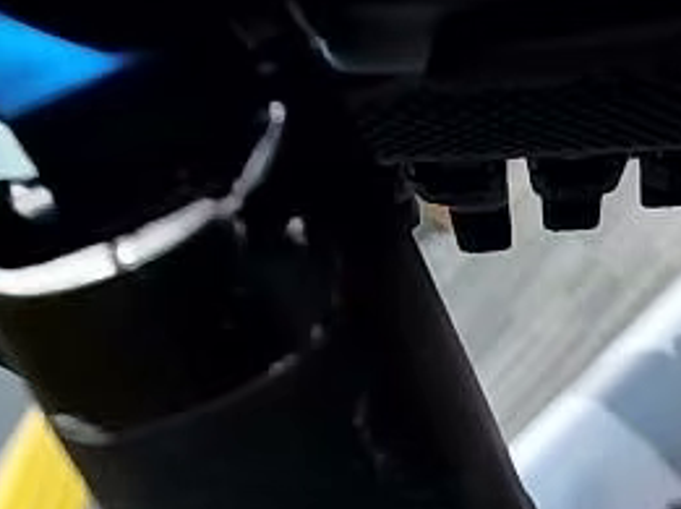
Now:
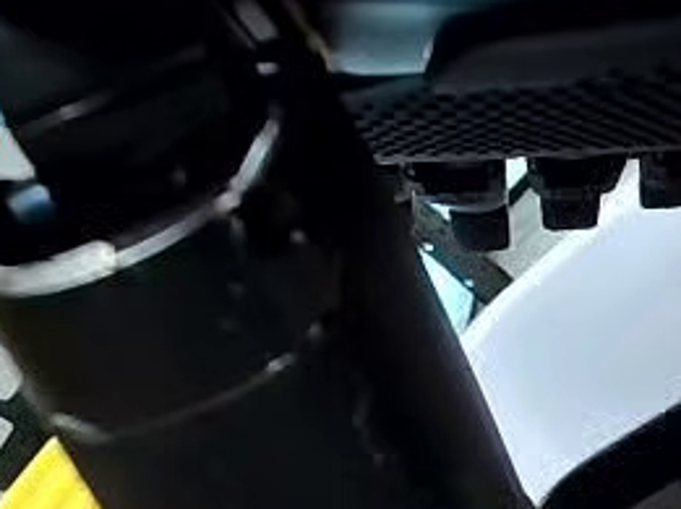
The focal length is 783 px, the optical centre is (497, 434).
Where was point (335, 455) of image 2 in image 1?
on the gripper
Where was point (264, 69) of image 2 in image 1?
on the gripper
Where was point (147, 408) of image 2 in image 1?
on the gripper
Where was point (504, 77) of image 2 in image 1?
on the gripper
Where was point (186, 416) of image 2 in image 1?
on the gripper
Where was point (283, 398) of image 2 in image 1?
on the gripper
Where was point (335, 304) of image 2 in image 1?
on the gripper
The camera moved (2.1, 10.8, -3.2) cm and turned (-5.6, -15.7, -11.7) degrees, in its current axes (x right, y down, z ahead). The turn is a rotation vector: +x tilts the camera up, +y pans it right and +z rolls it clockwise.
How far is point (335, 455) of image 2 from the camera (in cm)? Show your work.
In image 1: it moves with the camera, so can't triangulate
Depth by eye ≈ 5.6 cm
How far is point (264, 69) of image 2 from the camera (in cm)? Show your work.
In image 1: it moves with the camera, so can't triangulate
Depth by eye ≈ 5.0 cm
